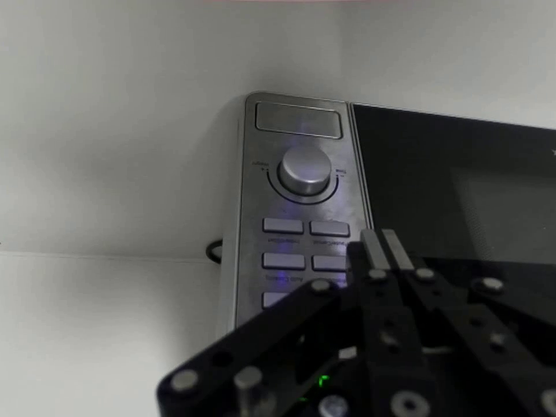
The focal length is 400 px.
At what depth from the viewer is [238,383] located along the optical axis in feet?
0.278

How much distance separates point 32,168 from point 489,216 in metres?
0.376

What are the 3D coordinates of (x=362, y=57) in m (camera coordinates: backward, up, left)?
(-0.270, 0.104, -0.058)

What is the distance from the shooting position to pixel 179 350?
0.464 metres

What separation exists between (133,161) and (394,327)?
31.5cm

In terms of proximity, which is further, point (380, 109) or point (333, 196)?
point (380, 109)

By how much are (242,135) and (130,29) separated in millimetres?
96

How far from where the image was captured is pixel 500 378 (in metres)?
0.074

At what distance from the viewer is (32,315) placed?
0.462 meters

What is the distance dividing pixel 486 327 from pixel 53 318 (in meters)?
0.488

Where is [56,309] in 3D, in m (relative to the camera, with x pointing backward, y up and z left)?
(-0.469, -0.116, 0.252)

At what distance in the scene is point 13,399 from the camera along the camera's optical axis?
0.419 m

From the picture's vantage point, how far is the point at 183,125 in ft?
1.057

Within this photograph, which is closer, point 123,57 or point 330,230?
point 330,230

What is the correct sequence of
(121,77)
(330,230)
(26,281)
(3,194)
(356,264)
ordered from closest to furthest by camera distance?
(356,264), (330,230), (121,77), (3,194), (26,281)

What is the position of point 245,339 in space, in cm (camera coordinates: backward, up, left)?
(-9.7, -3.2, 0.8)

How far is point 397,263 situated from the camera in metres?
0.136

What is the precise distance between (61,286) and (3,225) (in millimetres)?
93

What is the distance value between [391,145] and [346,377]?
8.54 inches

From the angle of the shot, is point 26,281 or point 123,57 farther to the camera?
point 26,281

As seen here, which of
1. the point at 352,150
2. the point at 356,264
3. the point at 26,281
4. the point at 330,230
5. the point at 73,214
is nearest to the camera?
the point at 356,264

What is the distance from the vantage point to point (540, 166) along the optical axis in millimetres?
288

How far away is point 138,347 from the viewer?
0.458m
